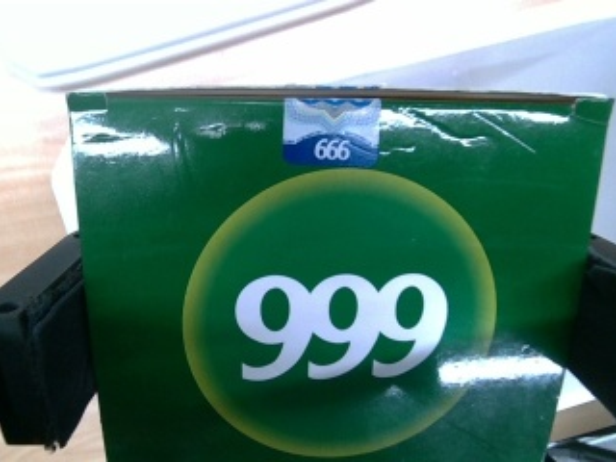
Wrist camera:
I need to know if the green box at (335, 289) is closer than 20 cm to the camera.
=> yes
